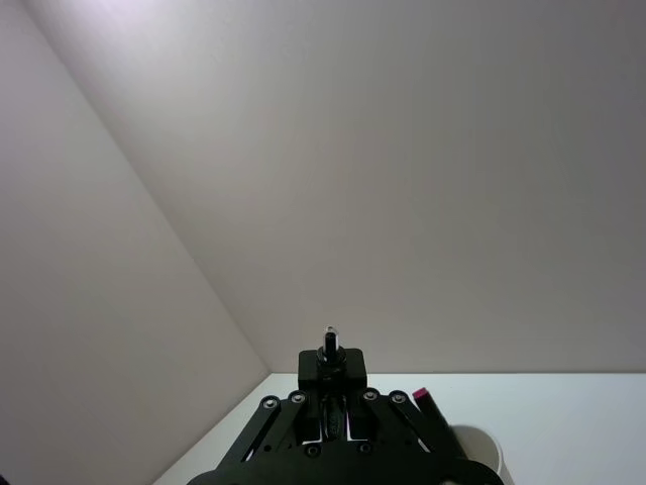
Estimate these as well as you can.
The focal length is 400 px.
1. Need depth of the surface at (492, 183) from the camera.
(1) 0.767 m (2) 0.231 m (3) 0.127 m (4) 0.421 m
(4)
2. Could you tell me how far apart the surface at (107, 410) and the surface at (373, 207) really are?
(1) 0.433 m (2) 1.103 m (3) 1.759 m (4) 0.691 m
(4)
3. Distance from camera: which is greater, the surface at (104, 447) or the surface at (373, 207)?
(1) the surface at (104, 447) (2) the surface at (373, 207)
(1)
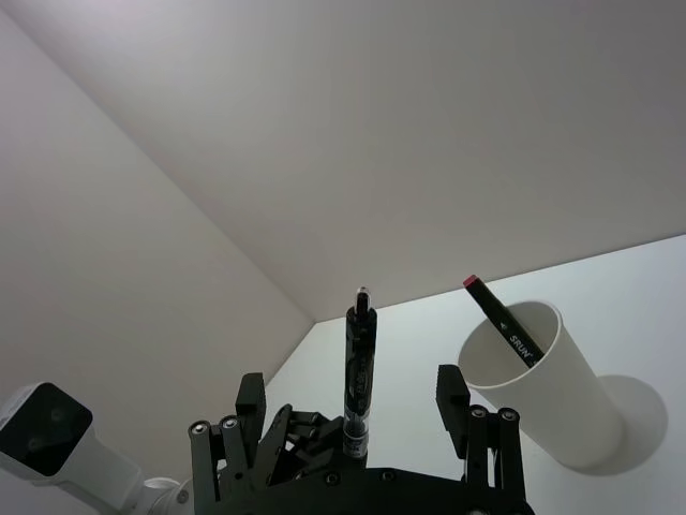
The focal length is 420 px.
4. Need depth of the surface at (403, 336) from the camera.
(1) 0.712 m (2) 1.547 m
(1)
5. Could you tell me how far apart the surface at (261, 210) and the surface at (210, 73) really are?
(1) 0.152 m (2) 0.079 m (3) 0.291 m
(3)
6. Distance from camera: which is greater, the surface at (500, 156) or the surface at (261, 210)?
(1) the surface at (500, 156) (2) the surface at (261, 210)
(2)
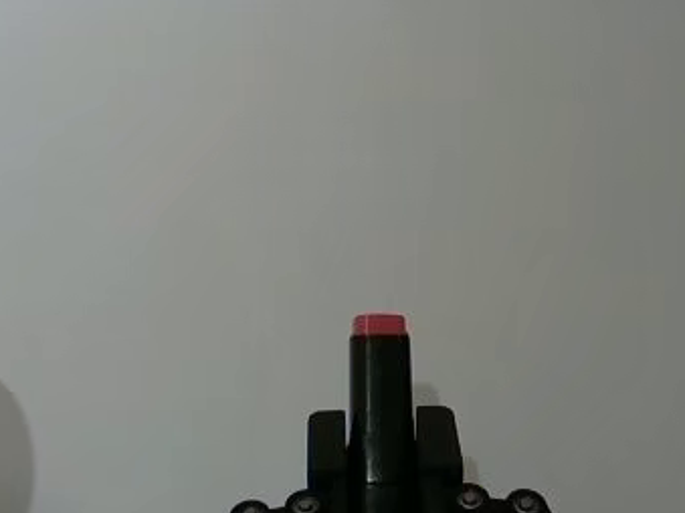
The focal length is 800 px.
7. Need depth of the surface at (1, 83) from the camera.
(1) 0.326 m (2) 0.691 m (3) 0.224 m (4) 0.474 m
(1)
8. Could you tell me how far apart the surface at (53, 104) and the surface at (243, 465) really are?
(1) 0.097 m (2) 0.169 m
(2)
9. Distance from camera: which is greater, the surface at (257, 247) or the surface at (243, 465)?
(1) the surface at (257, 247) (2) the surface at (243, 465)
(1)
